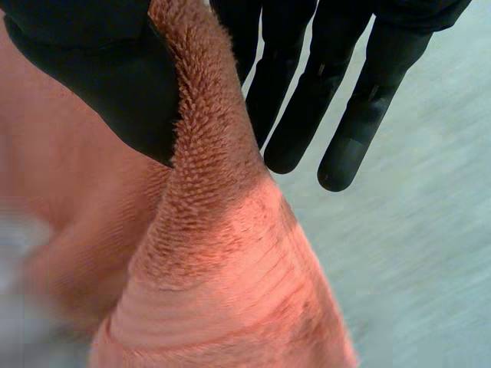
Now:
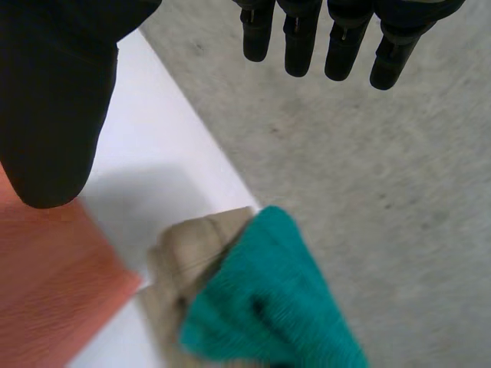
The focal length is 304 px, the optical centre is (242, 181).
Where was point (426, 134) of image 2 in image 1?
[339, 250]
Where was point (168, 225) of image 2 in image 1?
out of view
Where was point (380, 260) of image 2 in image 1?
out of view
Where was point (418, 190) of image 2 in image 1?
[341, 303]
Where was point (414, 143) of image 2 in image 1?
[331, 259]
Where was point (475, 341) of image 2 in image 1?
out of view
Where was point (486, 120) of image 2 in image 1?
[386, 237]
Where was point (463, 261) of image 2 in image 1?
out of view
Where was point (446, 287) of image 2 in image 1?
out of view
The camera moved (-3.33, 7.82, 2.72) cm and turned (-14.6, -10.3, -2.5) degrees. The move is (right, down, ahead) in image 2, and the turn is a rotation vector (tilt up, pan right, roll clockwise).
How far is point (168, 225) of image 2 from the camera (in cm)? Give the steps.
Same point in image 1: out of view, so can't triangulate
Depth by eye ≈ 32.5 cm
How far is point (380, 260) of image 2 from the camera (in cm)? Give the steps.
Same point in image 1: out of view, so can't triangulate
Depth by eye ≈ 58.5 cm
